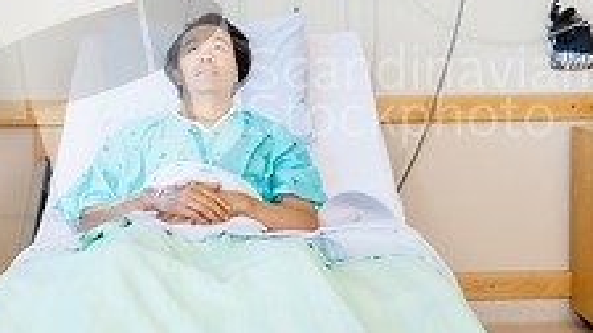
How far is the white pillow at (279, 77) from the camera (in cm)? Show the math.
Endpoints: (297, 12), (303, 142)
True size: about 37.9 cm
Size in the image = sqrt((303 - 297)^2 + (142 - 12)^2) = 130 px
Focal length: about 810 px
Distance = focal length * true size / size in the image = 810 * 37.9 / 130 = 236.1 cm
